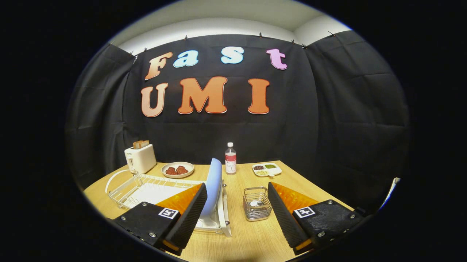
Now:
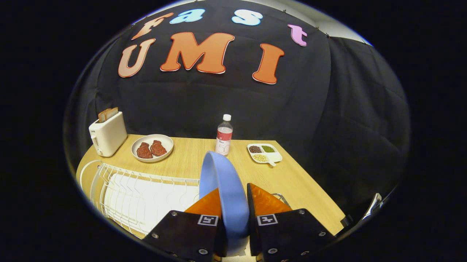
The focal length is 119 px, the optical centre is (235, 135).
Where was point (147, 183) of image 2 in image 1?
[171, 189]
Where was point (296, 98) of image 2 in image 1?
[290, 120]
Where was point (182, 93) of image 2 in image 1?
[198, 130]
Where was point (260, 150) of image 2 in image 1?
[263, 168]
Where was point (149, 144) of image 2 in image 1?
[175, 168]
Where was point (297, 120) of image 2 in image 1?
[297, 139]
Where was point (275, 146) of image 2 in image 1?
[277, 163]
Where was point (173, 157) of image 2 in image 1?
[194, 176]
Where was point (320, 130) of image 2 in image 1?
[322, 142]
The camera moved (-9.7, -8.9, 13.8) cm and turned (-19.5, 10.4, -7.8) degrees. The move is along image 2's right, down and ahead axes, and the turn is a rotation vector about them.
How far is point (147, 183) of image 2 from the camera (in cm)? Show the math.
In image 1: (171, 189)
Lens distortion: too large to triangulate
Estimated depth ≈ 25.6 cm
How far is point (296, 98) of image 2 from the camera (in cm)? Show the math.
In image 1: (290, 120)
Lens distortion: too large to triangulate
Estimated depth ≈ 66.6 cm
